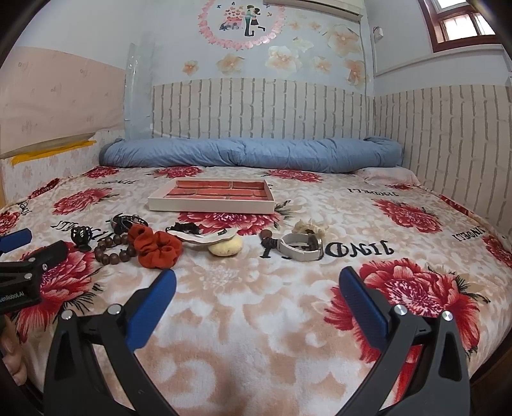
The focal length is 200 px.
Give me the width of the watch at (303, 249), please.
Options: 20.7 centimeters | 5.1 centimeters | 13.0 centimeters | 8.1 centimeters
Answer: 8.1 centimeters
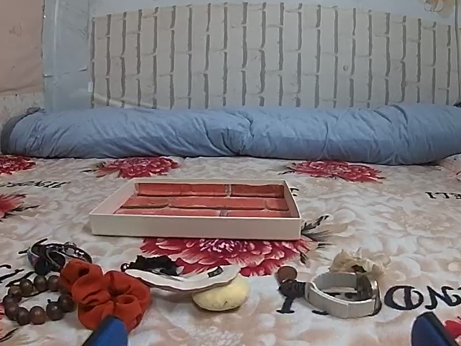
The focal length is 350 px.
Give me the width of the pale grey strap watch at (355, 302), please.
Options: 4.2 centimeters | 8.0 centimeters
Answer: 8.0 centimeters
